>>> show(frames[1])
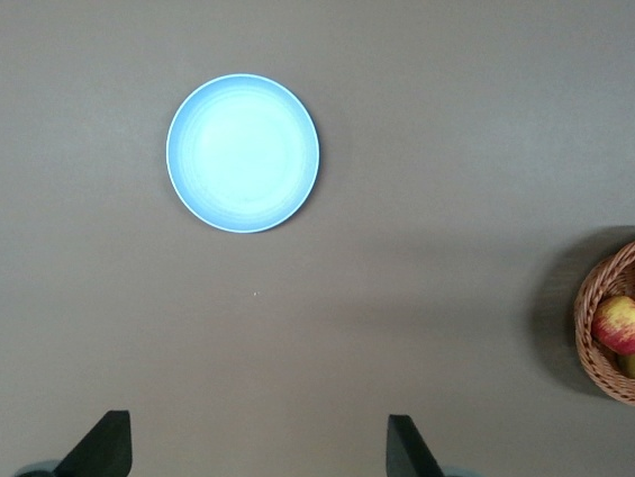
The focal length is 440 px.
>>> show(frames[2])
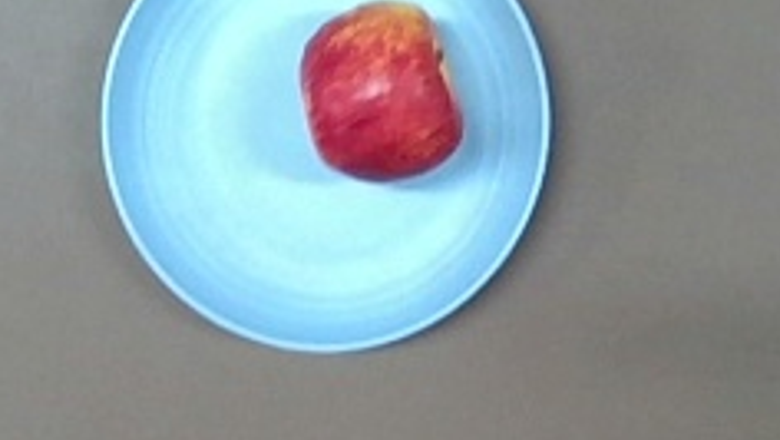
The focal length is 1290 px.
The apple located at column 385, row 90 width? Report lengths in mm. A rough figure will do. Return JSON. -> {"value_mm": 58}
